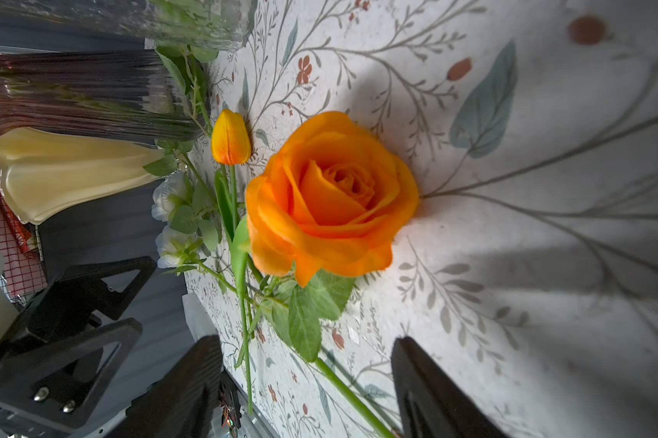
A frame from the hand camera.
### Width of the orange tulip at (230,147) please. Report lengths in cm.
3.2 cm

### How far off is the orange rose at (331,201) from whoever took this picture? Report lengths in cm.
9.7 cm

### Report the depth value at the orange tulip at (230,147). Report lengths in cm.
22.2 cm

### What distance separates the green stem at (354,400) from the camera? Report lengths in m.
0.165 m

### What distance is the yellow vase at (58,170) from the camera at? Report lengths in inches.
14.5 in

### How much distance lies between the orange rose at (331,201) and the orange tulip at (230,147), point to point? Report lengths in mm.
152 mm

